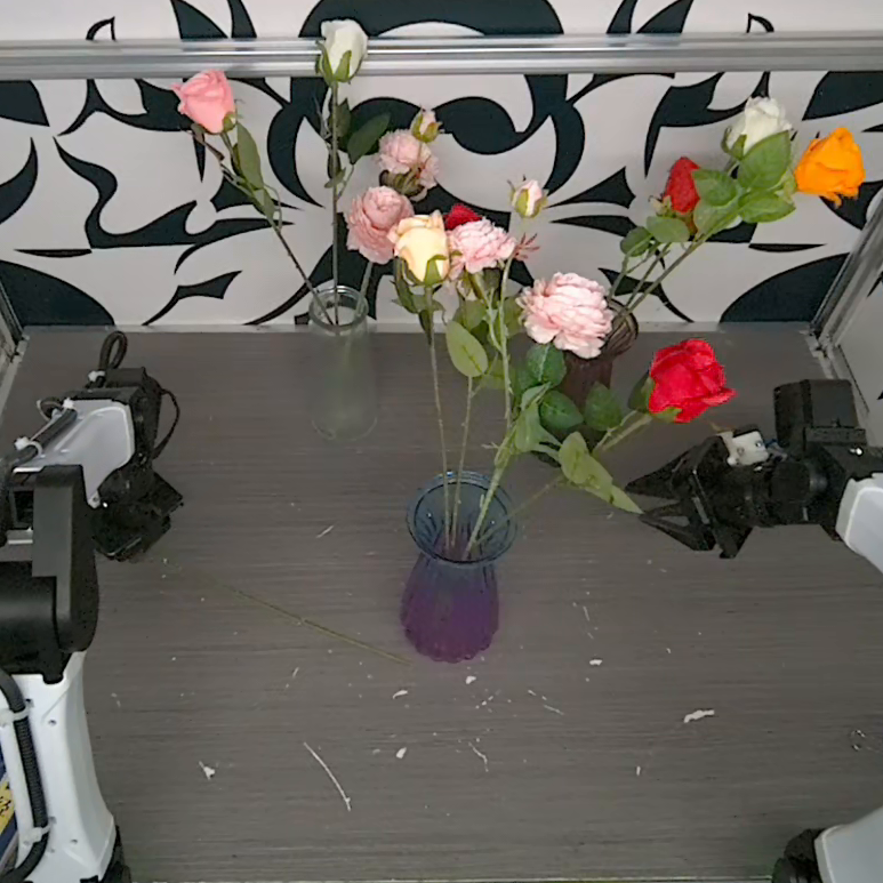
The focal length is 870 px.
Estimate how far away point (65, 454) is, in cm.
64.0
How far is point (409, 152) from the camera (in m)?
0.917
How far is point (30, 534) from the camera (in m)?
0.570
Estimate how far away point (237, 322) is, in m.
1.276
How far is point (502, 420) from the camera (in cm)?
76.9
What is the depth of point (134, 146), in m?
1.051
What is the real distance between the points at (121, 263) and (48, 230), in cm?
10.2
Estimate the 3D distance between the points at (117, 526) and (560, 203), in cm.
69.0
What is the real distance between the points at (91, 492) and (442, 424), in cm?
30.2
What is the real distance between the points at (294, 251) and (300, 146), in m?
0.189
